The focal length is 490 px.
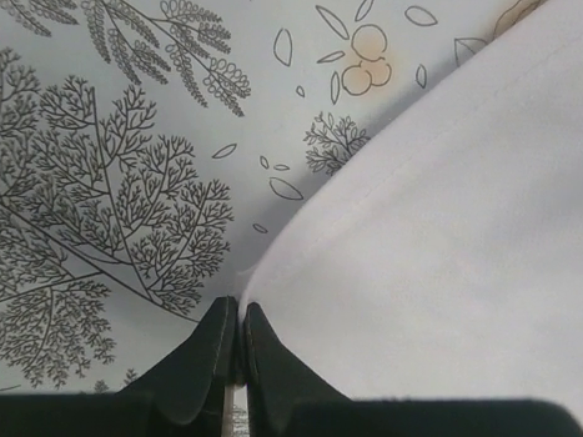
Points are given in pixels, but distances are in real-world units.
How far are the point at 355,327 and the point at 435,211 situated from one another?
4.5 cm

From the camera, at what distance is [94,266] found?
0.146 meters

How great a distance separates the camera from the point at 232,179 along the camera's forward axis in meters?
0.143

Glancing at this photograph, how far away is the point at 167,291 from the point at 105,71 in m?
0.067

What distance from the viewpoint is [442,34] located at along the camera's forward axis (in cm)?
13.7

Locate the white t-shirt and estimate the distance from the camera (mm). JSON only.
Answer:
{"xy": [476, 200], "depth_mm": 151}

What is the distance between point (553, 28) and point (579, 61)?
0.041 ft

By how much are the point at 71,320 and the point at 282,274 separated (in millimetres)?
70

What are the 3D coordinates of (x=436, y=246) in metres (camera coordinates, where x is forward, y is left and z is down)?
(0.155, -0.044, 0.009)

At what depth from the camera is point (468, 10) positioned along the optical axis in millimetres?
136

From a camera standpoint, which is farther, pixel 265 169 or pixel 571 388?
pixel 571 388

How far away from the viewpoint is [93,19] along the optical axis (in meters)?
0.124

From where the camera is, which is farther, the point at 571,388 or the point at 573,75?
the point at 571,388

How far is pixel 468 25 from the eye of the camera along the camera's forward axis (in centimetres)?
13.7

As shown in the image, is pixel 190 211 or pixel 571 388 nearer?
pixel 190 211

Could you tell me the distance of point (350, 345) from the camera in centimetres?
16.3

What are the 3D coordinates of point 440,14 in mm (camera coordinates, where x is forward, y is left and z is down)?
(135, -38, -53)

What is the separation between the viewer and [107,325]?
153 mm
